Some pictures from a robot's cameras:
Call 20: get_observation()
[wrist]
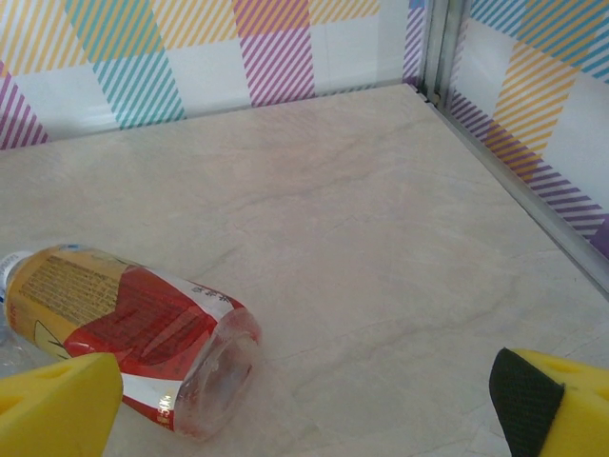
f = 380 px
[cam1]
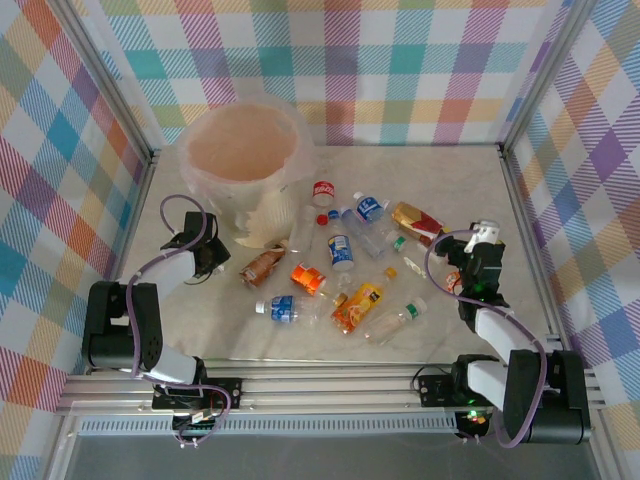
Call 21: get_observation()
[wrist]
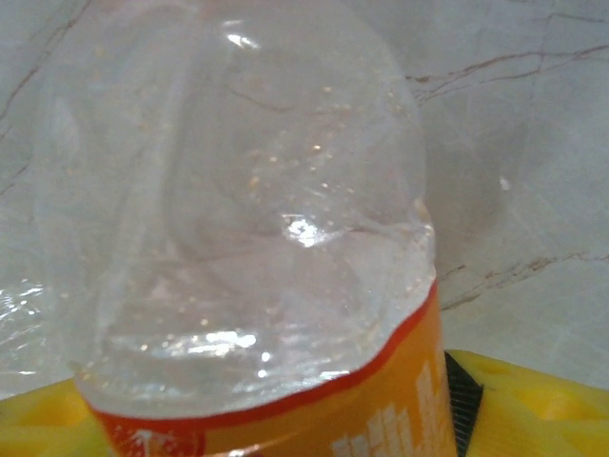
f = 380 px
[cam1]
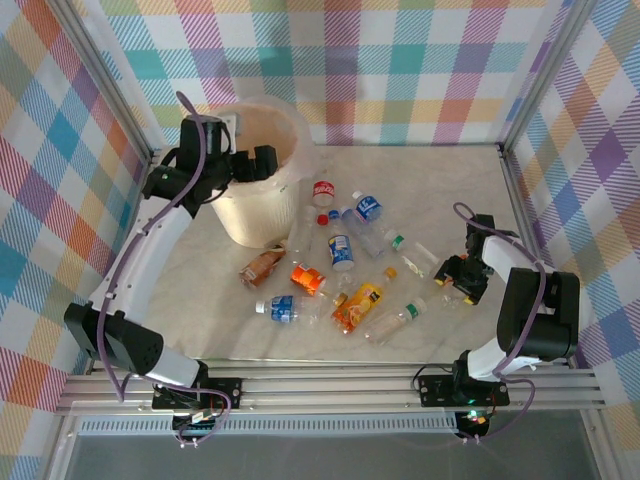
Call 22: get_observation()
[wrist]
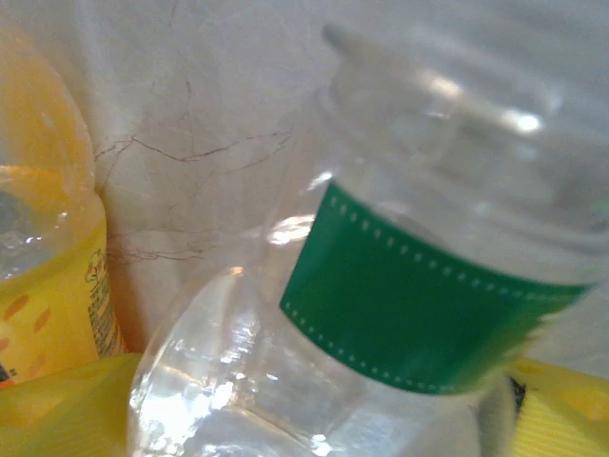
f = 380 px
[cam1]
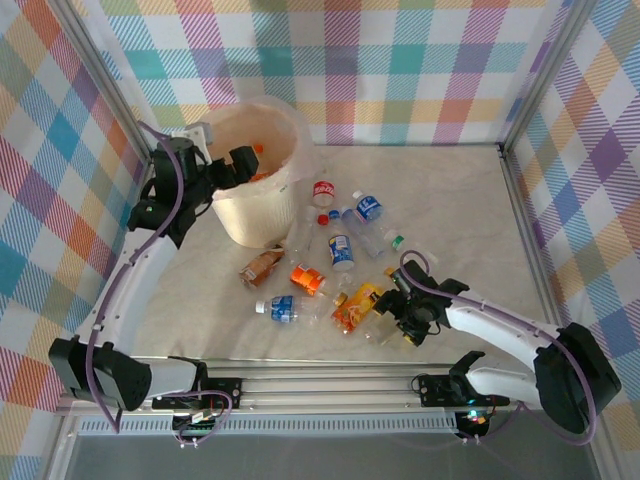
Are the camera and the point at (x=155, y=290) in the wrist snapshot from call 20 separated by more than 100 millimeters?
yes
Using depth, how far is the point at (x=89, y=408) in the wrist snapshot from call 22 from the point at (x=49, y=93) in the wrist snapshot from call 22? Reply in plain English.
Roughly 78 millimeters.
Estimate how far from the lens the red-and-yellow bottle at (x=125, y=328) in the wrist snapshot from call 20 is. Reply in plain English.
Maybe 182 millimeters.
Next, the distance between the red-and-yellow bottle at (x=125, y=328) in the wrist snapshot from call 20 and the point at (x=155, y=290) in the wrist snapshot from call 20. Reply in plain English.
I'd say 24 millimeters.
